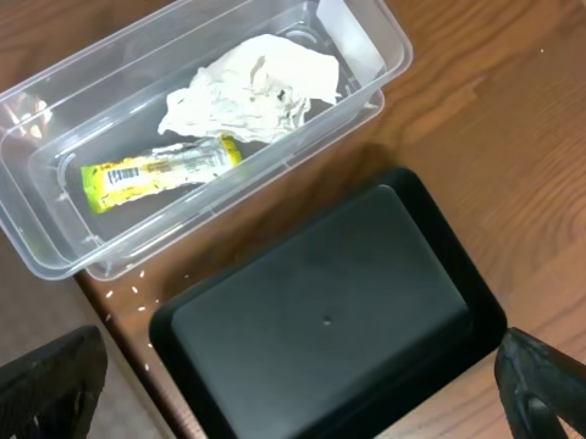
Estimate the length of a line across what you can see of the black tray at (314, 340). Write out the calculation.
Real size ≈ 28.1 cm
Edge pixels: (195, 413), (464, 252)
Size in pixels = √((464 - 195)² + (413 - 252)²) = 313 px
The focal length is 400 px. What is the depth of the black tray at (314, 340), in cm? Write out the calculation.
Depth = focal length · real size / size in pixels = 400 · 28.1 / 313 = 35.9 cm
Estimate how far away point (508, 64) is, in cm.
42.7
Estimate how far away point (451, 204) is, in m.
0.400
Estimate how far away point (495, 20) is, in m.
0.433
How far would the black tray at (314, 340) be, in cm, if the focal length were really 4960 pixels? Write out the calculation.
Depth = focal length · real size / size in pixels = 4960 · 28.1 / 313 = 445.3 cm
